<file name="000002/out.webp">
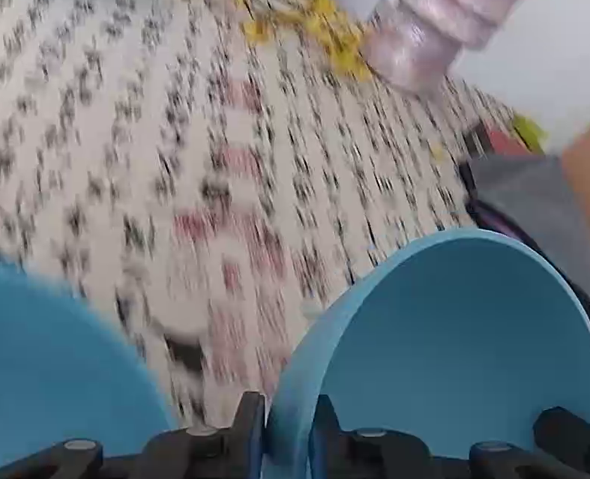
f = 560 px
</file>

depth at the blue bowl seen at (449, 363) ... 21.0 cm
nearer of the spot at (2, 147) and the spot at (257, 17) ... the spot at (2, 147)
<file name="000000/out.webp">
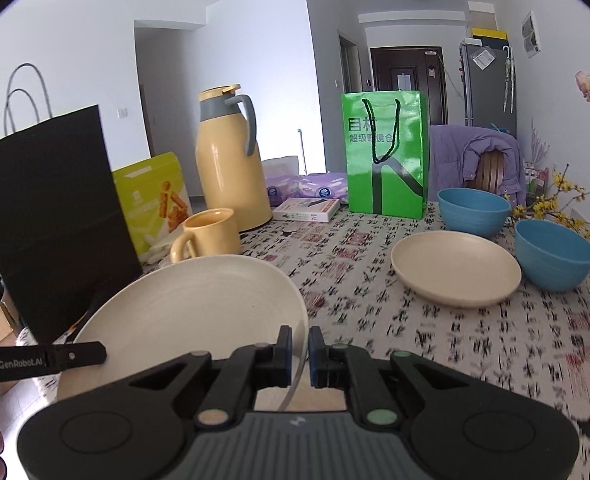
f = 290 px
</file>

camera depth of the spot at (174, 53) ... 308.2 cm
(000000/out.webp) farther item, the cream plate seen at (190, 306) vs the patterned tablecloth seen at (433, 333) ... the patterned tablecloth
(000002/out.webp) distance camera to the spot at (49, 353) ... 18.6 cm
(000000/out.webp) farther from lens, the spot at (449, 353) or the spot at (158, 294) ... the spot at (449, 353)
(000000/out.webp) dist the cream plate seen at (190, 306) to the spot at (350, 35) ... 438.8 cm
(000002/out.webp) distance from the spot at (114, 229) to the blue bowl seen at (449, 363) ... 20.0 cm
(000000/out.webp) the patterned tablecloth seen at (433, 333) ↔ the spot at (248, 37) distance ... 337.6 cm
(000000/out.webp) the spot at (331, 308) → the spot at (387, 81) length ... 489.3 cm
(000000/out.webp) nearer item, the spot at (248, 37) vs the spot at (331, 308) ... the spot at (331, 308)
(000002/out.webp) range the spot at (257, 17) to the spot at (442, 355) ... 47.6 cm
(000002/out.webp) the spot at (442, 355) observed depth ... 20.9 cm
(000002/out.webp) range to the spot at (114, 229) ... 31.0 cm
